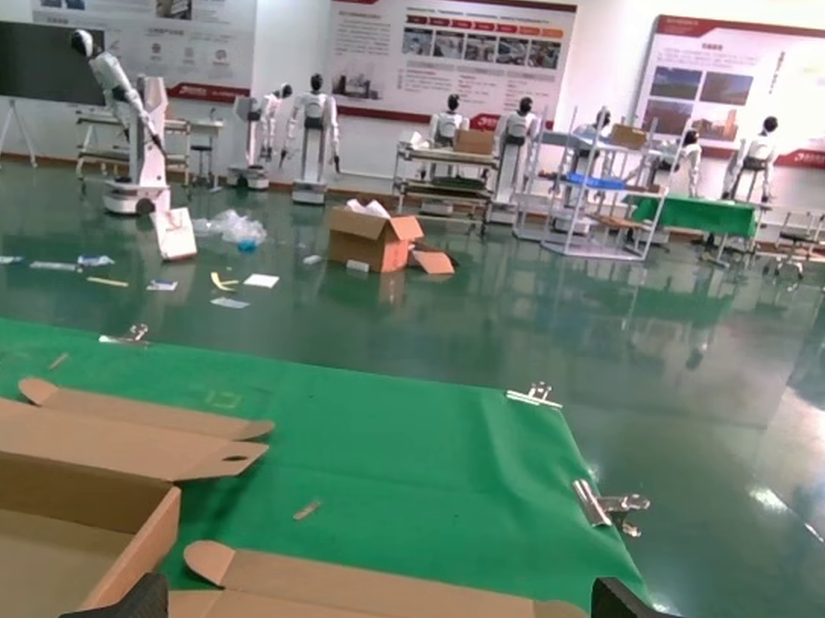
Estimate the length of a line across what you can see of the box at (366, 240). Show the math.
True size ≈ 58.9 cm
Edges: (330, 235), (408, 246)
Apparent size = √((408 − 330)² + (246 − 235)²) = 79 px
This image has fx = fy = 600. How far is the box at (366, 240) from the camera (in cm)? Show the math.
Depth = focal length × true size ÷ apparent size = 600 × 58.9 ÷ 79 = 447.3 cm
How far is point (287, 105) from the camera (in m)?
6.915
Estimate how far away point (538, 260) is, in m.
5.526
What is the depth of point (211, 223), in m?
5.156
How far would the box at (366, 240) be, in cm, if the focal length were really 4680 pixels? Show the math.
Depth = focal length × true size ÷ apparent size = 4680 × 58.9 ÷ 79 = 3489.3 cm
